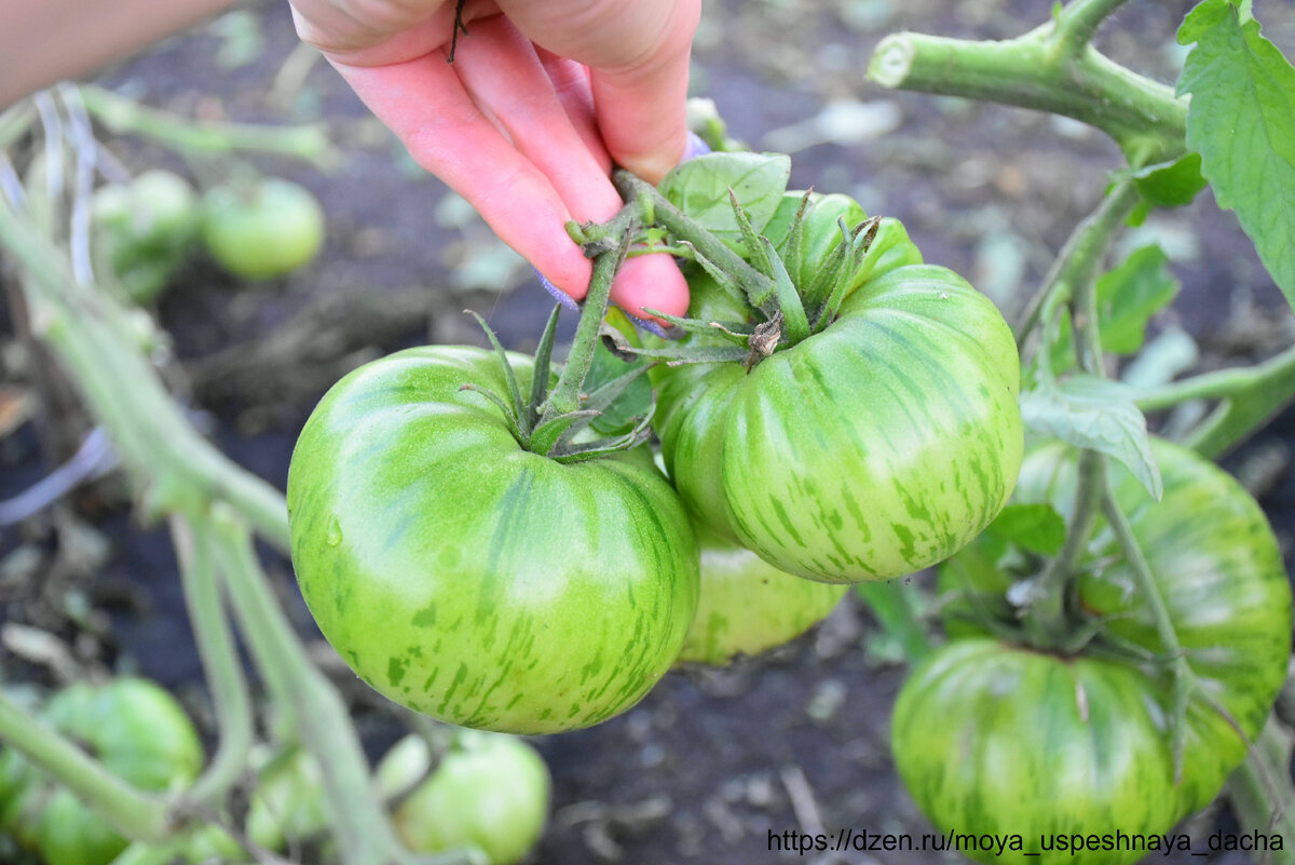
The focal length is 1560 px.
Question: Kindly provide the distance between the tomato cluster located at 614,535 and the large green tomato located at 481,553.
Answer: That's roughly 28 mm.

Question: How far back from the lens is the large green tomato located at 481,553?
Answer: Depth: 316 mm.

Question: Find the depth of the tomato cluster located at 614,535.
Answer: The tomato cluster located at 614,535 sits about 325 mm away.

